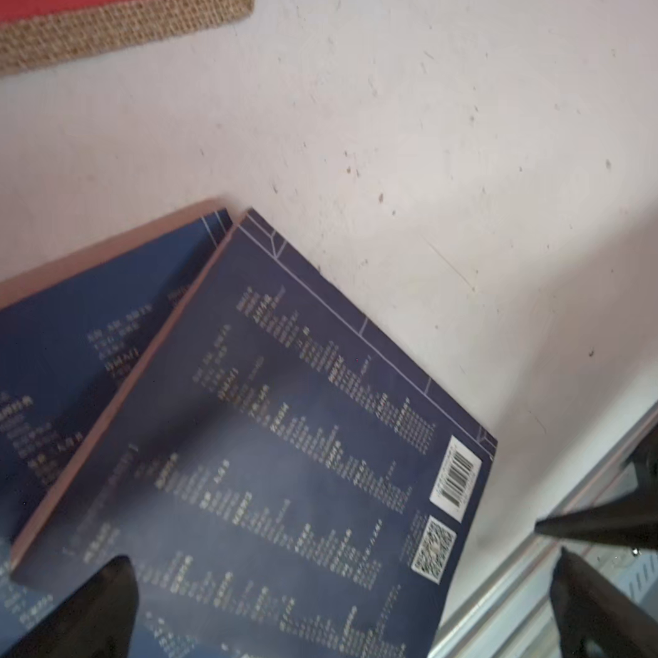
> To slide the barcode at [461, 462] toward the centre of the photo, which side of it should I push, right or left?
Right
> Asked which side of the navy book at [277, 467] the barcode at [461, 462] is on, which answer would be a lie, left or right?
Left
